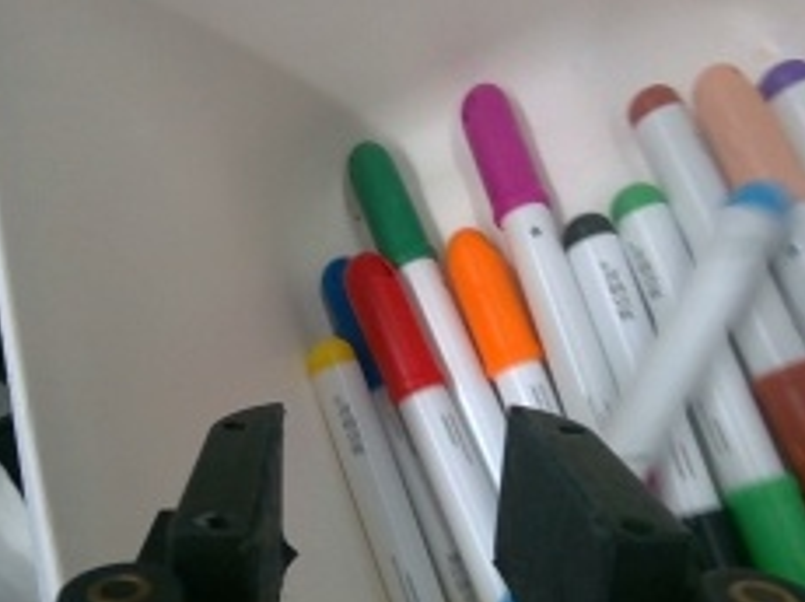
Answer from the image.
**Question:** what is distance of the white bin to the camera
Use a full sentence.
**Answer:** In this image, the depth of the white bin is roughly 18.1 cm.

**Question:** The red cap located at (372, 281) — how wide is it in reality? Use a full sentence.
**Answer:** To grasp the red cap located at (372, 281), the gripper must open about 1.6 cm.

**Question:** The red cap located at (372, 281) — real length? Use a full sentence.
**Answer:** The object referred to as the red cap located at (372, 281) is roughly 4.4 cm long.

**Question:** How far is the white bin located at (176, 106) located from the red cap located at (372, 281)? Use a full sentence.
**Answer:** The distance of the white bin located at (176, 106) from the red cap located at (372, 281) is about 7.5 cm.

